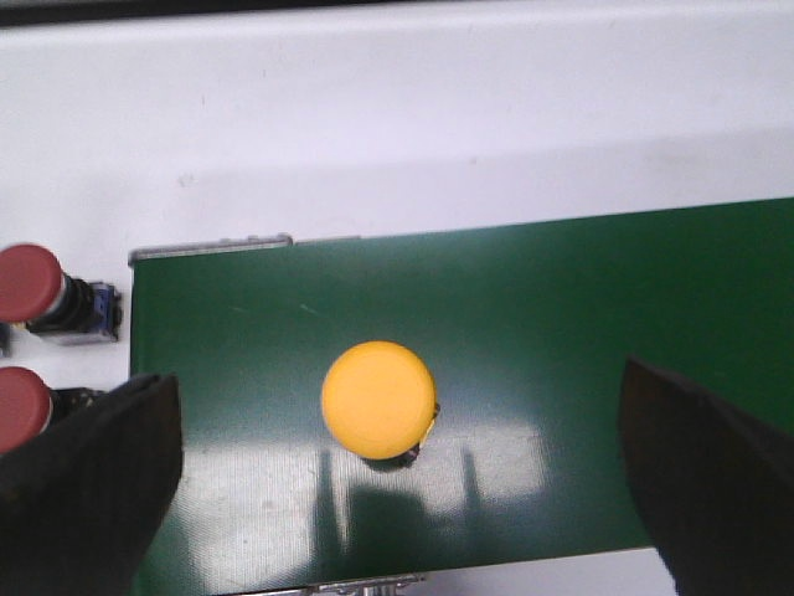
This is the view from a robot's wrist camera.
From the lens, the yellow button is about 18.6 centimetres away.
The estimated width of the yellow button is 3.7 centimetres.
